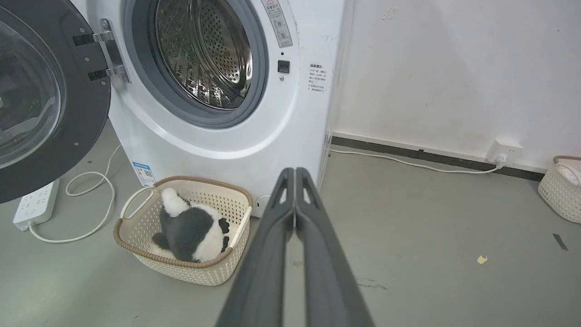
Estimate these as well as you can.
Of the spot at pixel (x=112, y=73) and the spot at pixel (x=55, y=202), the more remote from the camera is the spot at pixel (x=55, y=202).
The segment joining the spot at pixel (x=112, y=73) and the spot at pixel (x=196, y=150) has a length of 25.7 centimetres.
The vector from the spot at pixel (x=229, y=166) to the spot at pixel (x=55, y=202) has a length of 70.5 centimetres.
